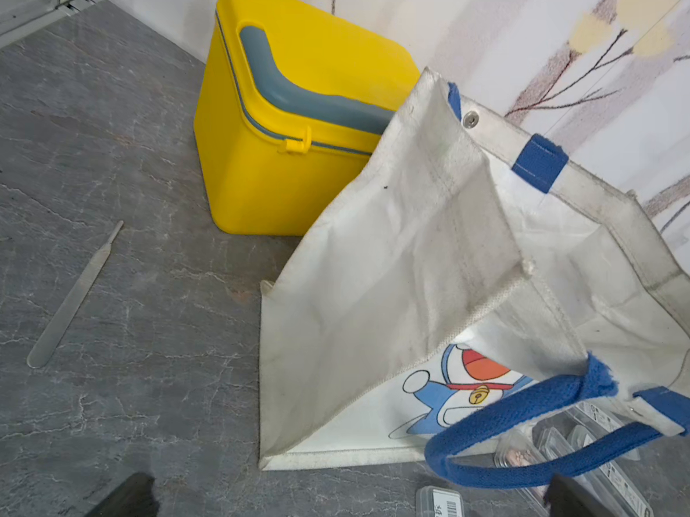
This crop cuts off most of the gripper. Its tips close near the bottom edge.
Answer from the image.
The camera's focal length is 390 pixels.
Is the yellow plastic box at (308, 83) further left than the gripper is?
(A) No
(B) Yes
B
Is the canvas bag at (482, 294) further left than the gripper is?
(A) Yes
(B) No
B
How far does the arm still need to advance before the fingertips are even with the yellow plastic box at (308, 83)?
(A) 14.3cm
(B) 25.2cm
B
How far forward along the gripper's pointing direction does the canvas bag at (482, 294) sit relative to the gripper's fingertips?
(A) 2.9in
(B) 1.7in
A
